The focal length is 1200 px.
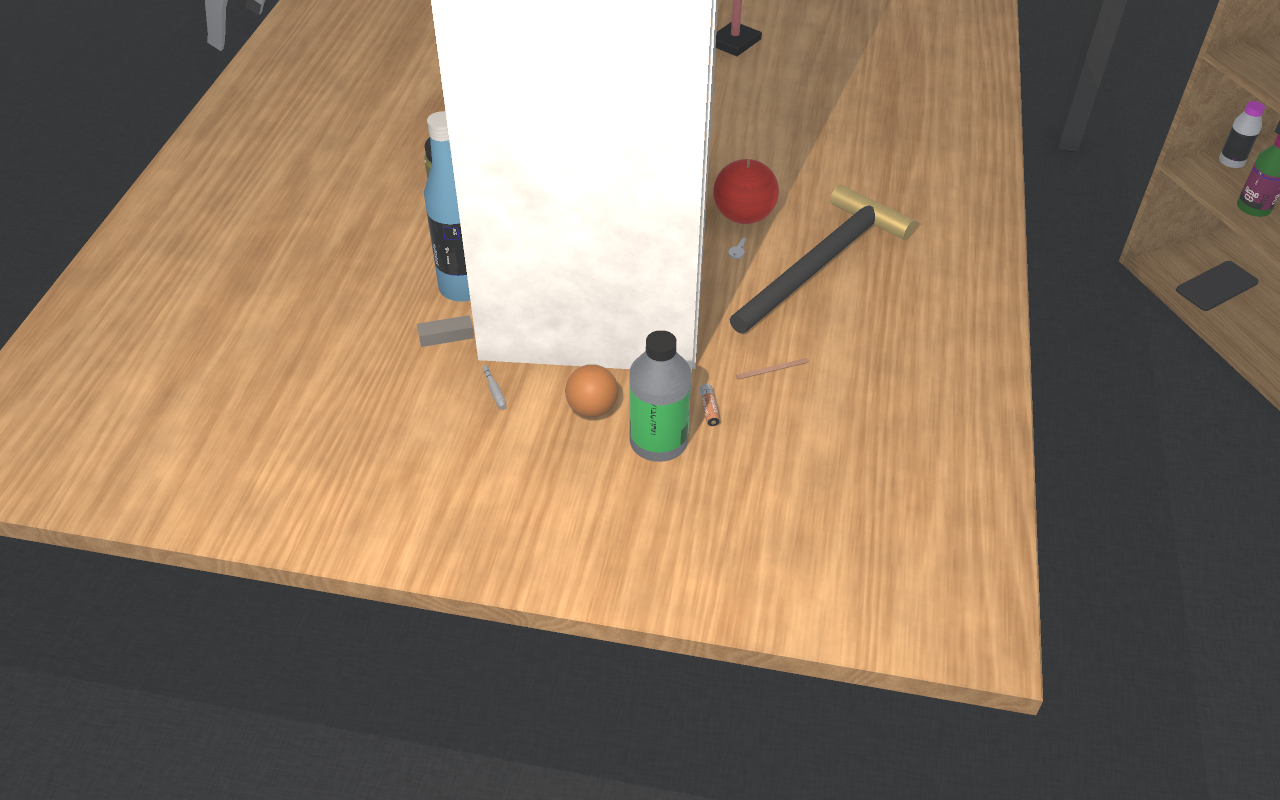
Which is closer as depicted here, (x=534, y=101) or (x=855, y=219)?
(x=534, y=101)

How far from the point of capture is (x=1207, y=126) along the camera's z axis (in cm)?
220.9

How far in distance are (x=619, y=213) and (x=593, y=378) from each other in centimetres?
17.8

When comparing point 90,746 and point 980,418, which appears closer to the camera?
point 980,418

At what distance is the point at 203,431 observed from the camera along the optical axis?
1274 millimetres

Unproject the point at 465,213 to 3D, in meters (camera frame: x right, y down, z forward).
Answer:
(-0.174, -0.186, 1.197)

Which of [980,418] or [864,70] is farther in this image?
[864,70]

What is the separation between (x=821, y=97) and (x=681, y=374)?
0.705m

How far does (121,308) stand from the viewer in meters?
1.404

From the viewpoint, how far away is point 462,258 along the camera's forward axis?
1369 mm

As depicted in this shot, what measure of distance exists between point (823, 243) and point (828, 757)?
28.70 inches

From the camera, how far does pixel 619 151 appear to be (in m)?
1.129

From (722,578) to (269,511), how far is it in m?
0.456

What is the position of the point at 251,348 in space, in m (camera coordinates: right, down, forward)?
(-0.439, -0.058, 1.360)

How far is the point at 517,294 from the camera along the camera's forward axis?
1.272 m

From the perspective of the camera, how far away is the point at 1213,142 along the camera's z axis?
225.1cm

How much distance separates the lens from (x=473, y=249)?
1231mm
